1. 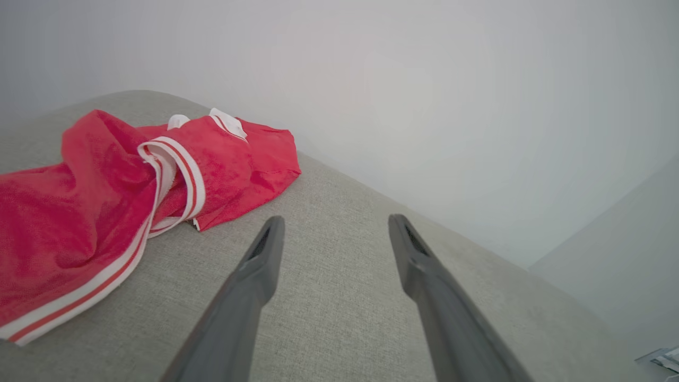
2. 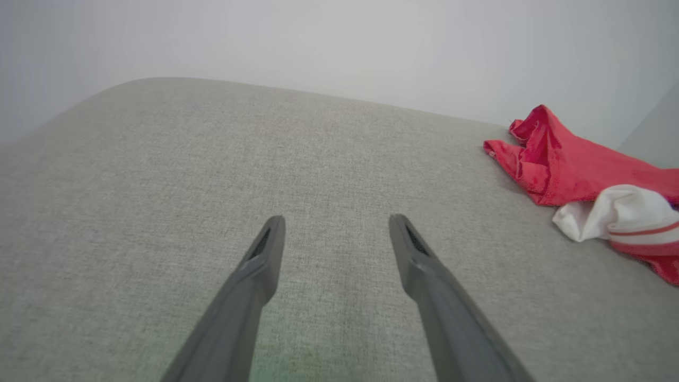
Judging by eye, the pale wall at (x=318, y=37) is 47.4 cm from the camera.
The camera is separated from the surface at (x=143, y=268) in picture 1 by 19.6 cm.
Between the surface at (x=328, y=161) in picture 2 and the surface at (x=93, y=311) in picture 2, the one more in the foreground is the surface at (x=93, y=311) in picture 2.
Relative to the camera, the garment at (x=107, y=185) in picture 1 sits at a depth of 18.3 cm.
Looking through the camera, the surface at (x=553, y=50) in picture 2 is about 46.9 cm away.
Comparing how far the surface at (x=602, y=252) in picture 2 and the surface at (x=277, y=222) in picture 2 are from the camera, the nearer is the surface at (x=277, y=222) in picture 2.
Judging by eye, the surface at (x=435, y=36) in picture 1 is 46.4 cm from the camera.
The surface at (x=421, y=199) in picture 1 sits 64.7 cm from the camera.
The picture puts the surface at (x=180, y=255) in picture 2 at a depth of 15.7 cm.
